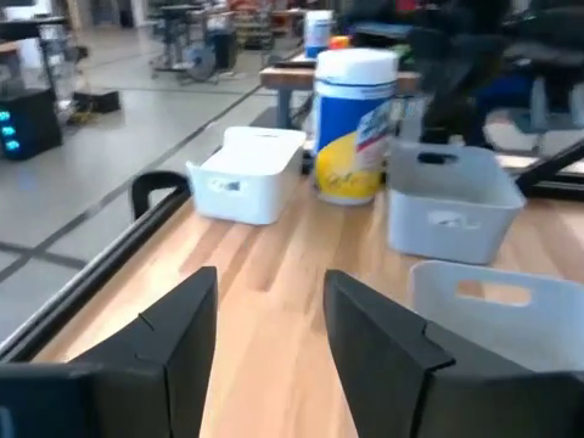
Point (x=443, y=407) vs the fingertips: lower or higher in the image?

lower

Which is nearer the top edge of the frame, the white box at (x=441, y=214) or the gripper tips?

the white box at (x=441, y=214)

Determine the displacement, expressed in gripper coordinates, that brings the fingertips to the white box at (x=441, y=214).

8.7 in to the right; 3.6 in down; 13.3 in forward

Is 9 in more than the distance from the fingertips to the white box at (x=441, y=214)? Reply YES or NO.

NO

